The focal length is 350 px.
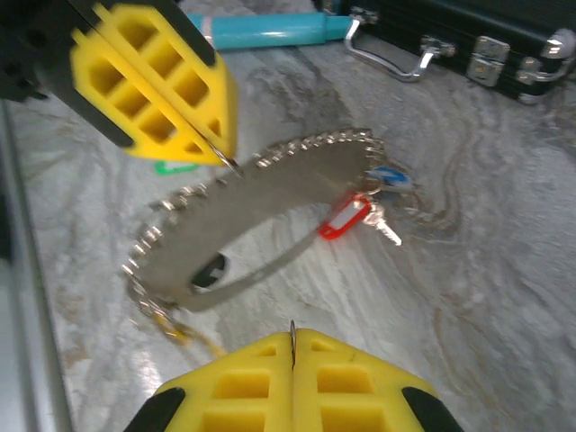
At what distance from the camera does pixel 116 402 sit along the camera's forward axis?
0.759 feet

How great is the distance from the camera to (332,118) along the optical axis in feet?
1.126

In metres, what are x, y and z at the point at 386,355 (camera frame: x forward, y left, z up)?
(0.222, -0.062, -0.088)

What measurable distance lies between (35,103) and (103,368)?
36.7 cm

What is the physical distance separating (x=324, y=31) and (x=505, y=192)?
257 mm

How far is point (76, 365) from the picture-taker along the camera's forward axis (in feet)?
0.817

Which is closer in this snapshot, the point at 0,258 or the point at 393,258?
the point at 393,258

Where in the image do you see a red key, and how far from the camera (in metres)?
(342, 220), 0.269 metres

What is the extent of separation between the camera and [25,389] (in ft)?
0.810

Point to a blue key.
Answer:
(389, 175)

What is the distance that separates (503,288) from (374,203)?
106 mm

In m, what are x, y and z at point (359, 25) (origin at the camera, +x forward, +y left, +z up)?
(0.382, -0.077, 0.209)

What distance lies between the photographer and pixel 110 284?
0.919 ft

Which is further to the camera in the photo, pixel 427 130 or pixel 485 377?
pixel 427 130

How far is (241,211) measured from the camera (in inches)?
6.42

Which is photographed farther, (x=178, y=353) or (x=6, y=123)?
(x=6, y=123)

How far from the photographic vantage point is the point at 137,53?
11.9cm

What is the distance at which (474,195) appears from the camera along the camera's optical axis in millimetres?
274

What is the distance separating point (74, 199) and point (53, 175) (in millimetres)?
50
